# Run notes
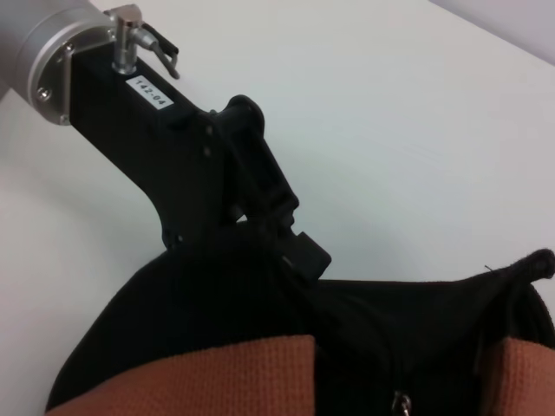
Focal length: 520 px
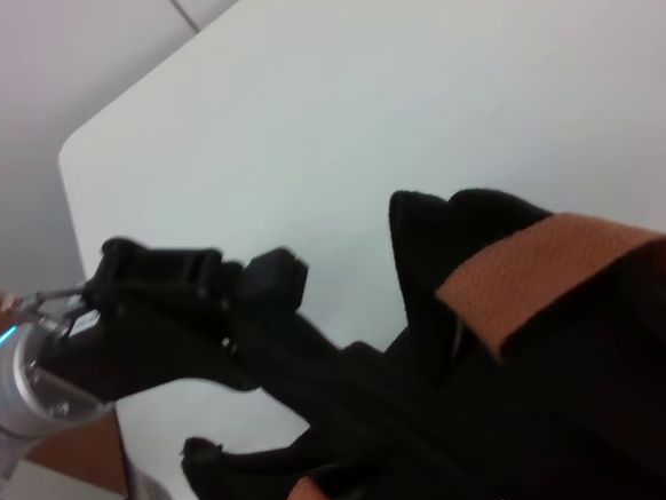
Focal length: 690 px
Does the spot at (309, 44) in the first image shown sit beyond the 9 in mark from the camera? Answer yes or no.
yes
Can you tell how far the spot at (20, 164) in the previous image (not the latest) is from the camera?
I'd say 13.0 in.
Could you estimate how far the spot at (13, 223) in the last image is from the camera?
The depth is 31.5 in.
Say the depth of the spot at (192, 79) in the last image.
About 25.9 in from the camera.
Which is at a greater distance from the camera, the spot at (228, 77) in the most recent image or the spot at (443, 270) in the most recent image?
The farther one is the spot at (228, 77) in the most recent image.
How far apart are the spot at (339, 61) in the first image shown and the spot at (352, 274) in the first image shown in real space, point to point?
Around 9.1 in, point to point.
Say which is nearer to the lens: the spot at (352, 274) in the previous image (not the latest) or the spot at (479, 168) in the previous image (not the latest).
Looks like the spot at (352, 274) in the previous image (not the latest).
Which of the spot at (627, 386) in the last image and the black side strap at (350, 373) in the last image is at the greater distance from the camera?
The black side strap at (350, 373) in the last image, it's more distant.
